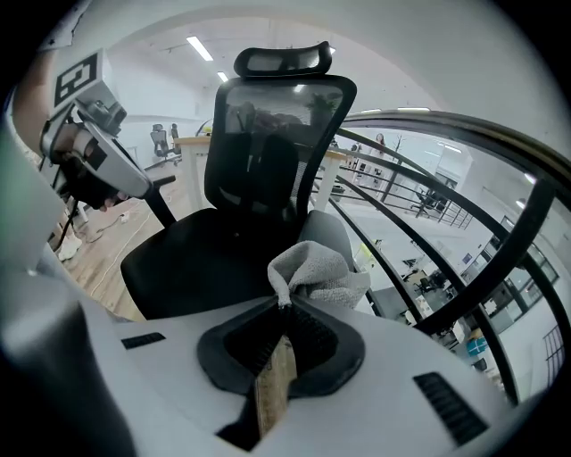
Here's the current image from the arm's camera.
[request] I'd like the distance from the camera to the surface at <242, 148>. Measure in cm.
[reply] about 42.1 cm
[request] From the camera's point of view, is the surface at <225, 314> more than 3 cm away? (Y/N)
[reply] Y
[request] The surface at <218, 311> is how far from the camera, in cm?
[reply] about 6.9 cm
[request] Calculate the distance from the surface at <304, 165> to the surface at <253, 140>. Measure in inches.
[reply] about 7.8 in
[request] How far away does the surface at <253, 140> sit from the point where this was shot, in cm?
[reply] about 40.1 cm
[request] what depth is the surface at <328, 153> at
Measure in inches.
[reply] about 21.7 in
